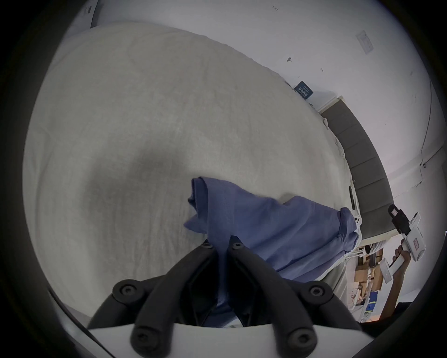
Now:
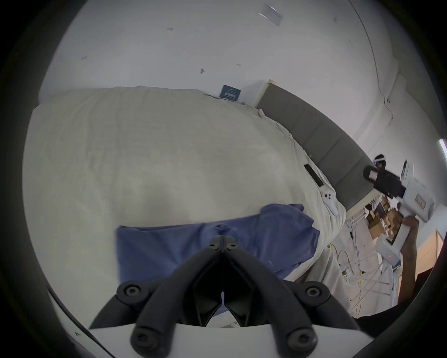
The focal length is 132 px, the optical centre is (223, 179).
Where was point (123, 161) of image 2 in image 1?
[253, 114]
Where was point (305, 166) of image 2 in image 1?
[349, 187]
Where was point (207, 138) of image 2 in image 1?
[304, 130]
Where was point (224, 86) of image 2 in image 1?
[301, 82]
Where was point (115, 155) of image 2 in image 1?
[242, 102]
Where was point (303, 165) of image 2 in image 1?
[348, 186]
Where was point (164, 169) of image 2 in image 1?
[286, 143]
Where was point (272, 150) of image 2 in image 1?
[335, 163]
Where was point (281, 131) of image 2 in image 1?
[338, 148]
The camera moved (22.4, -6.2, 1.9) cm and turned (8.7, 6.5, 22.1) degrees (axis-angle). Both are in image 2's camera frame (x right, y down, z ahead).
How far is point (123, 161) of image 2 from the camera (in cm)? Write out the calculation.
Same point in image 1: (253, 114)
Lens distortion: too large to triangulate
Depth ≈ 25.4 cm
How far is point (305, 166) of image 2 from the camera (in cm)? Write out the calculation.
Same point in image 1: (349, 187)
Lens distortion: too large to triangulate
Depth ≈ 63.1 cm
